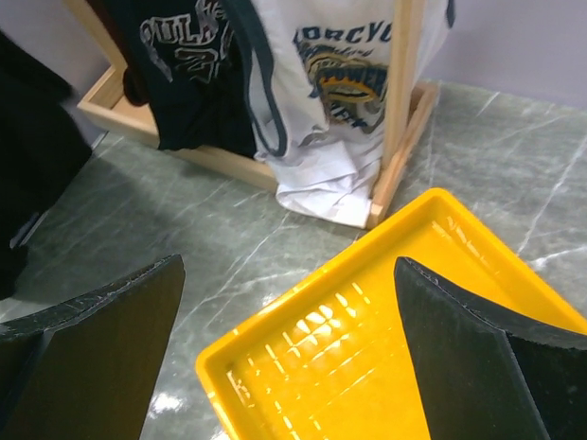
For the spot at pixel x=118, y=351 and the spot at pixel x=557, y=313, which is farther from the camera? the spot at pixel x=557, y=313
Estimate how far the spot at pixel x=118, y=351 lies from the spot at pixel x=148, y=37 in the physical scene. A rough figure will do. roughly 0.41 m
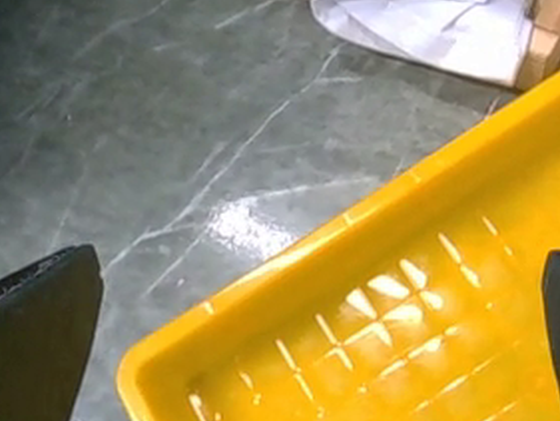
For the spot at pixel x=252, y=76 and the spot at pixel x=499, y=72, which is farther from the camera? the spot at pixel x=252, y=76
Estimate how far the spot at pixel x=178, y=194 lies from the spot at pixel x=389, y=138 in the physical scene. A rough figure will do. roughly 0.14 m
